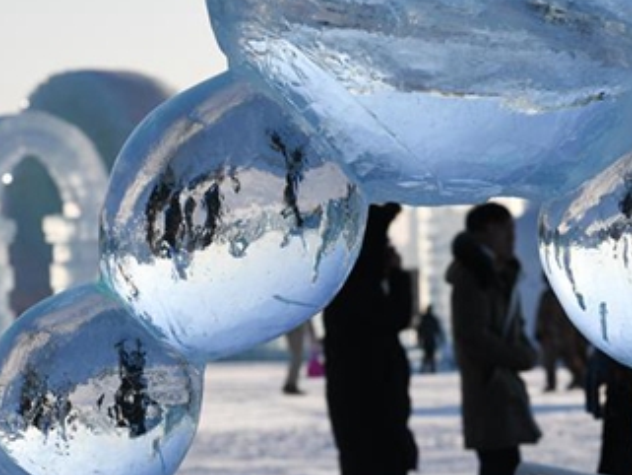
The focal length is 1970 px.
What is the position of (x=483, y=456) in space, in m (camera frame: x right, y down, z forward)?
(0.45, 0.59, 5.28)

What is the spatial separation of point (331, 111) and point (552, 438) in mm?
10638

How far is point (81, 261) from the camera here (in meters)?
23.6

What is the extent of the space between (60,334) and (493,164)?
28 cm

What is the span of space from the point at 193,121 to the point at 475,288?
4086 mm

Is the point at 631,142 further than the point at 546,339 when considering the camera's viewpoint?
No

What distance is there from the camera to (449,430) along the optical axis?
12700 mm

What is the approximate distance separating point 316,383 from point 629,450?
1696 cm

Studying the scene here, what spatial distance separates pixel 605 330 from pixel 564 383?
19.0m

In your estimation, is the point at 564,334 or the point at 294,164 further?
the point at 564,334

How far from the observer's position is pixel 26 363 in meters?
1.16

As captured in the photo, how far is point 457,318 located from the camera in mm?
5272

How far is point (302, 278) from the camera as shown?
1.15 m

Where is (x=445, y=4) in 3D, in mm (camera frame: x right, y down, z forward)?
(74, -133, 1124)

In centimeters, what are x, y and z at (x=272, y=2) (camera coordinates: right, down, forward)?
(-3, -14, 115)

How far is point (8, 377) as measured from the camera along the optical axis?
116cm

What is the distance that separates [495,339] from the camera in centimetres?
522

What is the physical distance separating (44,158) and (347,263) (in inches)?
946

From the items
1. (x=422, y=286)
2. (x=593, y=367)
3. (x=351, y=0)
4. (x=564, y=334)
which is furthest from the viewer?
(x=422, y=286)

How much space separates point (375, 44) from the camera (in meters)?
1.13

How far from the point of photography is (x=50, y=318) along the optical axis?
1.17 metres

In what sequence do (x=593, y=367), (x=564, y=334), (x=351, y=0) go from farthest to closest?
(x=564, y=334)
(x=593, y=367)
(x=351, y=0)

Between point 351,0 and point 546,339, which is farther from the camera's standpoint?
point 546,339
